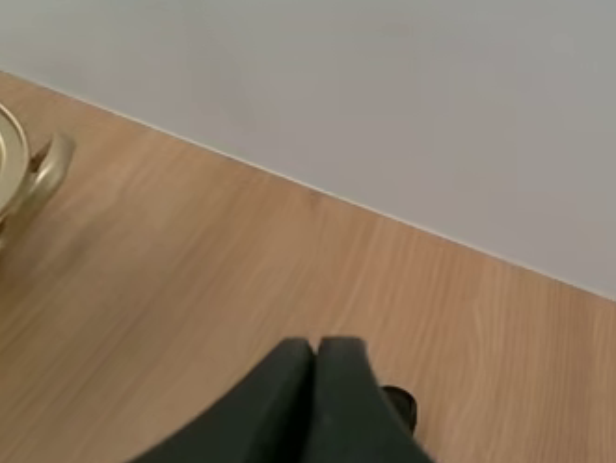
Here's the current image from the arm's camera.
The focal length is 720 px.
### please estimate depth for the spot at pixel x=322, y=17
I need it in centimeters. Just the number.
44.9

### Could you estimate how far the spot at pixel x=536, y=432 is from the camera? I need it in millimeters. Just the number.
412

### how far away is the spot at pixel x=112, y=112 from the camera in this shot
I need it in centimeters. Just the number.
55.7

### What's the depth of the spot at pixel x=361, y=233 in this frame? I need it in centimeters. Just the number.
51.2

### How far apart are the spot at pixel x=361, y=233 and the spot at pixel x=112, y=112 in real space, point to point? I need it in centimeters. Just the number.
21.0

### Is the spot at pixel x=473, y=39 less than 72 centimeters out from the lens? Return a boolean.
true

